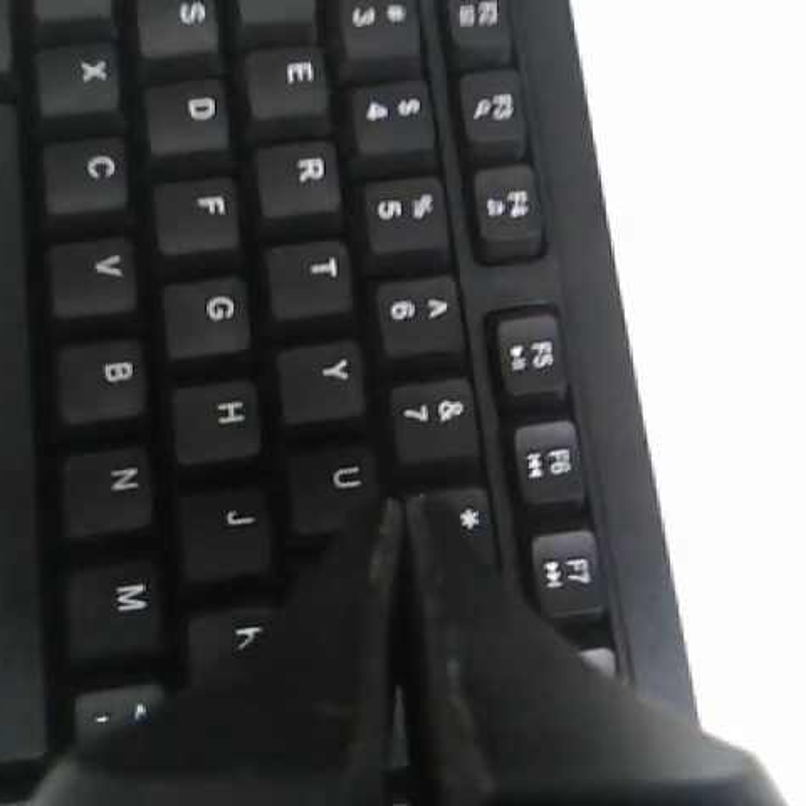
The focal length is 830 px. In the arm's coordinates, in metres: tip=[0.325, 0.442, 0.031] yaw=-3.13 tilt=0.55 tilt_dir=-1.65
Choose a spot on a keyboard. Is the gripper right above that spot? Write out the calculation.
Keyboard: pixel (264, 272)
Spot straight below the gripper: (390, 589)
Error right in the image: about -0.024 m
Error up in the image: about 0.055 m
Image right, in the arm's axes = (cos(yaw), sin(yaw)) = (cos(-3.13), sin(-3.13)) = (-1.000, -0.012)
Image up, in the arm's axes = (-sin(yaw), cos(yaw)) = (0.012, -1.000)
Move = error right * image right + error up * image up = -0.024 * (-1.000, -0.012) + 0.055 * (0.012, -1.000) = (0.025, -0.055) m
New position = tip + move = (0.325, 0.442) + (0.025, -0.055) = (0.350, 0.387) m
Length of the move = sqrt(0.025^2 + (-0.055)^2) = 0.060 m
Lined up (within 0.02 m)? 0.060 >= 0.02, so no
